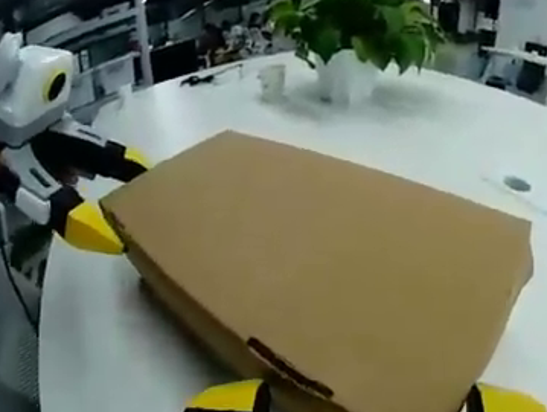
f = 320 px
What's the camera depth reading for the surface at (265, 395)? Tell me briefly. 0.101 m from the camera.
What's the camera depth reading for the small round disc at (518, 185)? Tell me briefly. 0.340 m from the camera.
What's the camera depth reading for the closed brown cardboard shoe box at (320, 263)? Tell me briefly. 0.142 m from the camera.
What's the camera depth reading for the potted green plant at (351, 26)? Tell me briefly. 0.557 m from the camera.
What's the camera depth reading for the surface at (514, 54)? Tell me briefly. 2.481 m from the camera.
